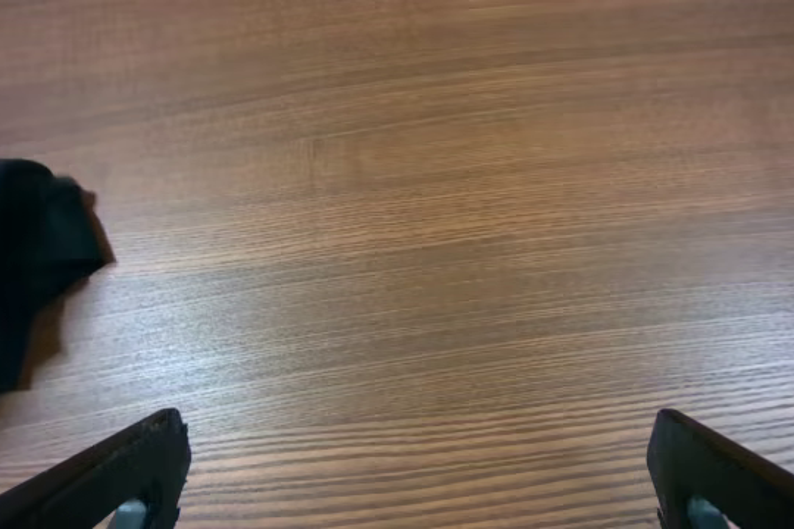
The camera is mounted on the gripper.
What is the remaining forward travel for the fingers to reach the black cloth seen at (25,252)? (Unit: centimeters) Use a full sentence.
Projected onto the approach axis, the distance from the fingertips to the black cloth seen at (25,252) comes to 22.2 cm.
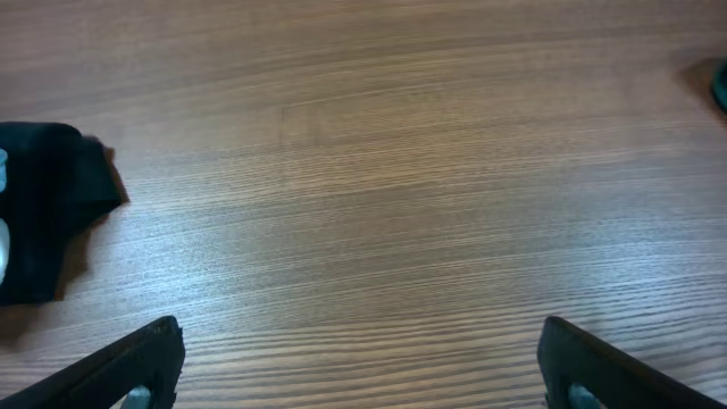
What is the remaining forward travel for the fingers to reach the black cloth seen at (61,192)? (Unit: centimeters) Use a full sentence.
Projected onto the approach axis, the distance from the fingertips to the black cloth seen at (61,192) comes to 22.5 cm.
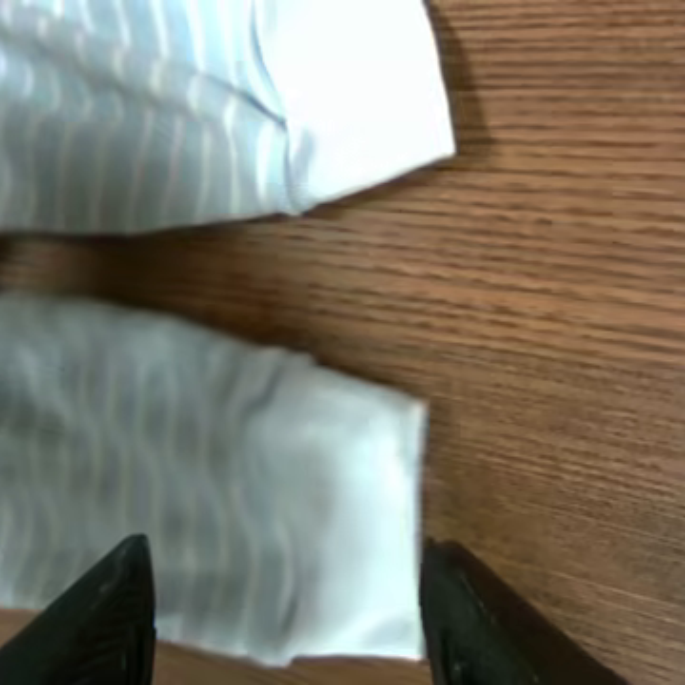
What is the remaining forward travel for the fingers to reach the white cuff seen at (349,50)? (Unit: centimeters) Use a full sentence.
Projected onto the approach axis, the distance from the fingertips to the white cuff seen at (349,50) comes to 7.5 cm.
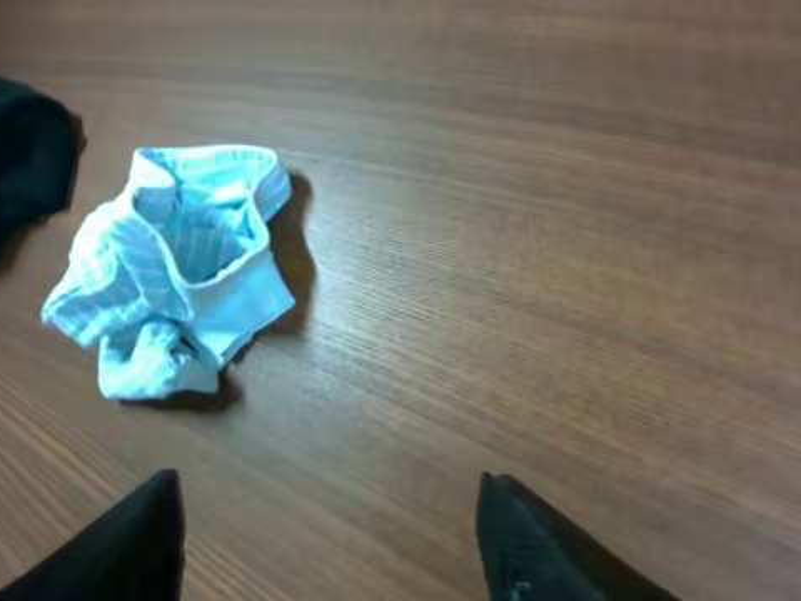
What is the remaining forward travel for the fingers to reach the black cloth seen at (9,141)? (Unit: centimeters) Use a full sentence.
Projected onto the approach axis, the distance from the fingertips to the black cloth seen at (9,141) comes to 35.1 cm.
